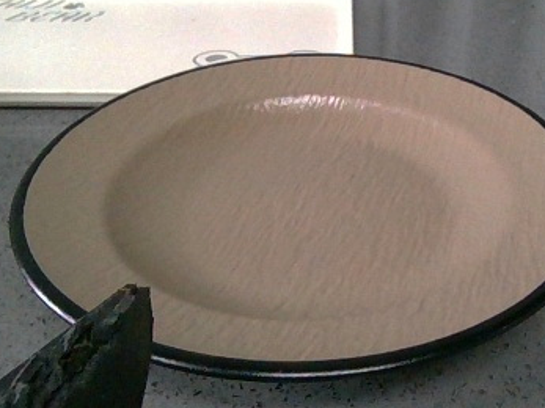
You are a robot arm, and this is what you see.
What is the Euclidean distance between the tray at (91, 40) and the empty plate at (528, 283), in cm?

Around 44.5cm.

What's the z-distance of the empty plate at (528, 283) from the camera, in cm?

Around 18.9cm.

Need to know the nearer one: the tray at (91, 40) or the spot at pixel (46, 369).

The spot at pixel (46, 369).

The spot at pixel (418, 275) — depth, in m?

Around 0.241m.

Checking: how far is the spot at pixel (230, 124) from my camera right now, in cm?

Around 32.4cm.

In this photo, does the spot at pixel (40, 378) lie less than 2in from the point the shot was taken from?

Nope.

